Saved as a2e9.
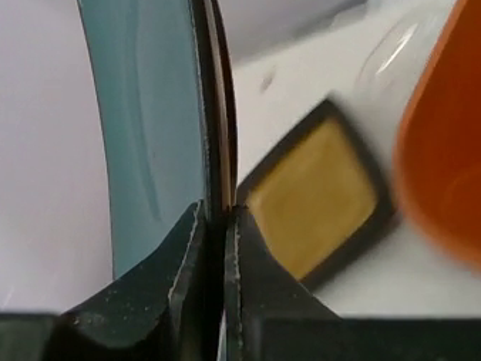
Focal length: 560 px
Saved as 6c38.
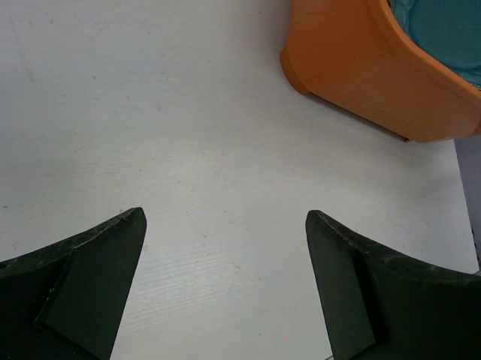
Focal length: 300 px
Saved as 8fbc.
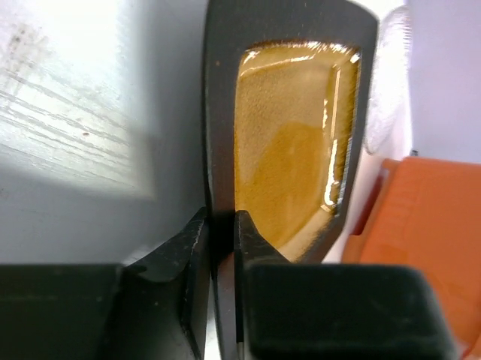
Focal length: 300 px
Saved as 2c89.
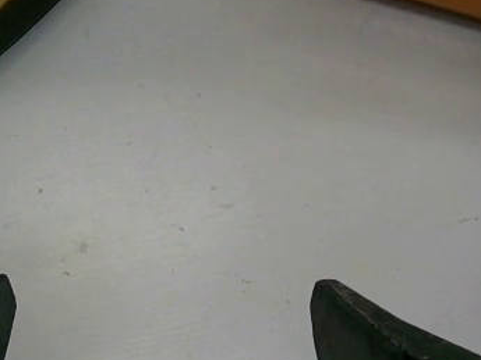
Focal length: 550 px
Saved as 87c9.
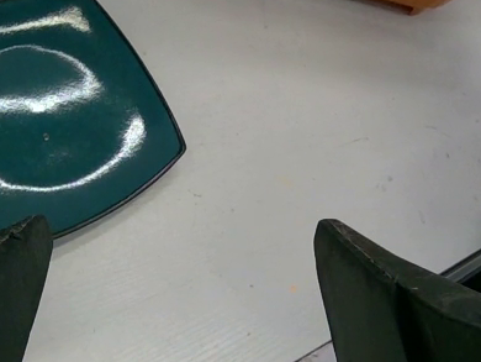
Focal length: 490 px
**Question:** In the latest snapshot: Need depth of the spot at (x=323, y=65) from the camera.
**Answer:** I'd estimate 52.0 cm.

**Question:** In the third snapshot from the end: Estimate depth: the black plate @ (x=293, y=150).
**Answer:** Approximately 20.3 cm.

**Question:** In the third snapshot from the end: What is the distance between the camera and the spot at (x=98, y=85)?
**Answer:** Looks like 9.9 cm.

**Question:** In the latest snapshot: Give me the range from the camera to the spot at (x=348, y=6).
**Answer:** Estimated at 56.8 cm.

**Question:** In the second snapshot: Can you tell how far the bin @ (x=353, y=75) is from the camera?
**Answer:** It's about 33.8 cm away.

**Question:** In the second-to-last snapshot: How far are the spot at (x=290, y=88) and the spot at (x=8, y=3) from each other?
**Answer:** About 20.7 cm, straight-line.

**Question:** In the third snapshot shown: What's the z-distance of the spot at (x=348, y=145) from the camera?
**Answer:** It's 25.7 cm away.

